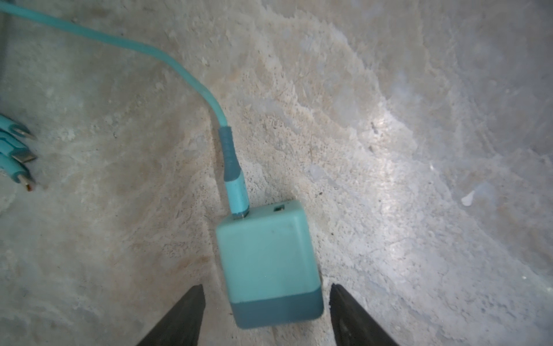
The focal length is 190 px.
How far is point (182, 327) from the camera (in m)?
0.072
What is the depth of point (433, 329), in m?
0.105
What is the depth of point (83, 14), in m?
0.099
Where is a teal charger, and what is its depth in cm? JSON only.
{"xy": [265, 248], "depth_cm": 8.3}
